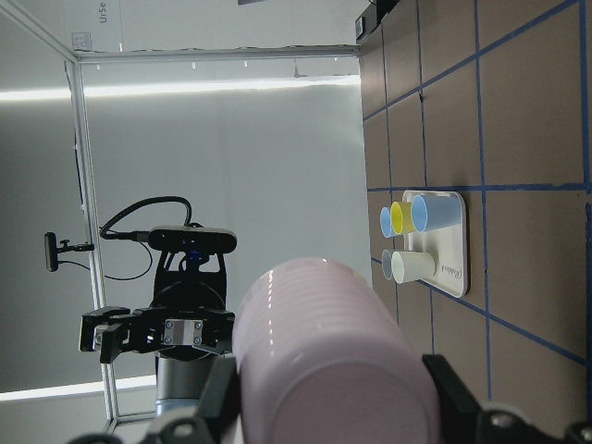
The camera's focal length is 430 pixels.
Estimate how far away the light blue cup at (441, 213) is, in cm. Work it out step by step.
Actual size ≈ 9.4 cm
Endpoints: (412, 213), (461, 213)
Size in pixels = 461 - 412 = 49 px
Distance from the camera = focal length * actual size / size in pixels = 430 * 9.4 / 49 = 82.5 cm
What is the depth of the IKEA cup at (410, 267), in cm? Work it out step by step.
Actual size ≈ 10.0 cm
Endpoints: (391, 267), (435, 267)
Size in pixels = 435 - 391 = 44 px
Distance from the camera = focal length * actual size / size in pixels = 430 * 10.0 / 44 = 97.7 cm
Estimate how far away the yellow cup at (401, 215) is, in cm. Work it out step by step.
Actual size ≈ 7.2 cm
Endpoints: (399, 202), (405, 233)
Size in pixels = sqrt((405 - 399)^2 + (233 - 202)^2) = 32 px
Distance from the camera = focal length * actual size / size in pixels = 430 * 7.2 / 32 = 96.8 cm
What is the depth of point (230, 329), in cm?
36.1
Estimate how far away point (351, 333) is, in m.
0.118
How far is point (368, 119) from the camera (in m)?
1.405
